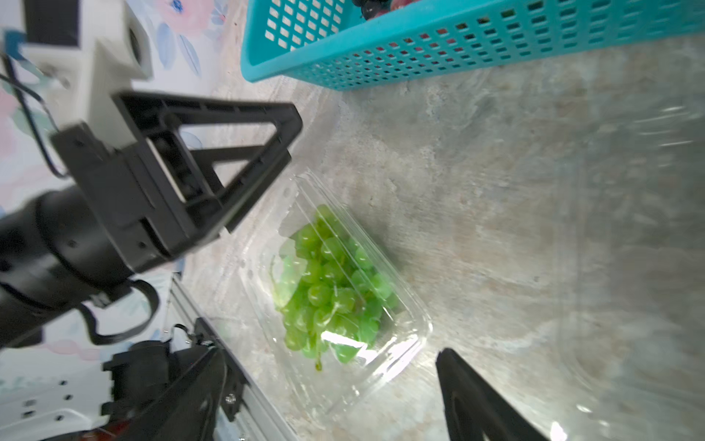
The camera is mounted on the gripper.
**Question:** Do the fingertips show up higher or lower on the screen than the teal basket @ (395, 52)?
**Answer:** Lower.

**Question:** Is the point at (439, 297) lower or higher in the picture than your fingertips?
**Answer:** Higher.

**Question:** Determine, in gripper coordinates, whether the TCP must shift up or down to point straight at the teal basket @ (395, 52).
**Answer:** Up.

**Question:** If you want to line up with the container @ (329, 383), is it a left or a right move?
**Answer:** Left.

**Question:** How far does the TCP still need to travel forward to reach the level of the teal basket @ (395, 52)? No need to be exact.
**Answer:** 16 centimeters.

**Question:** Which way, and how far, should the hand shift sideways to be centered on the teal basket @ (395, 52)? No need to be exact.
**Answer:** 4 centimeters right.

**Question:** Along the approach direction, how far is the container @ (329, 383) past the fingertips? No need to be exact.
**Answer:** 11 centimeters.

